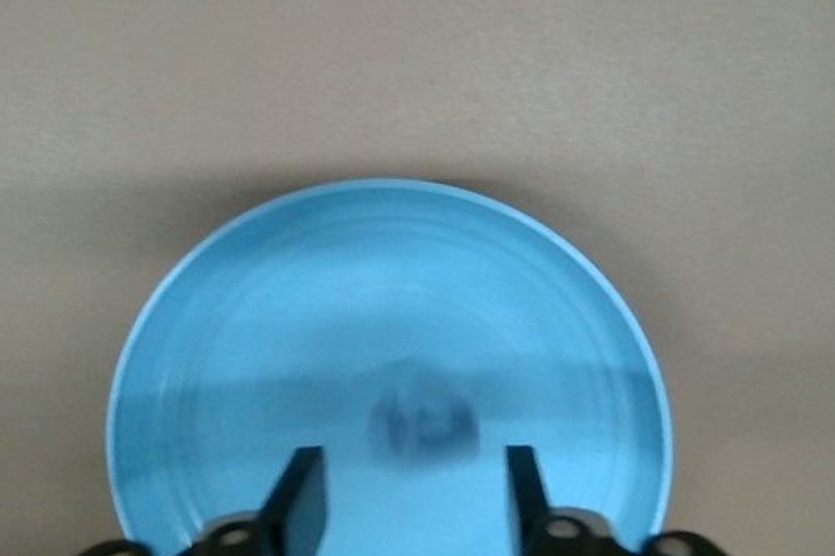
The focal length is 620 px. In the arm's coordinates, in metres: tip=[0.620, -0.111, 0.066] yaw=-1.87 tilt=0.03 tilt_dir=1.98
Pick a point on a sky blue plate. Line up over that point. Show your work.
Sky blue plate: pixel (407, 327)
Going straight down, the gripper lands at: (427, 391)
Error right in the image ~ -0.006 m
Error up in the image ~ 0.023 m
Image right, in the arm's axes = (cos(yaw), sin(yaw)) = (cos(-1.87), sin(-1.87)) = (-0.295, -0.956)
Image up, in the arm's axes = (-sin(yaw), cos(yaw)) = (0.956, -0.295)
Move = error right * image right + error up * image up = -0.006 * (-0.295, -0.956) + 0.023 * (0.956, -0.295) = (0.024, -0.001) m
Goal = tip + move = (0.620, -0.111) + (0.024, -0.001) = (0.644, -0.112) m
Length of the move = sqrt(0.024**2 + (-0.001)**2) = 0.024 m
Lined up before the move (within 0.02 m)? 0.024 >= 0.02, so no
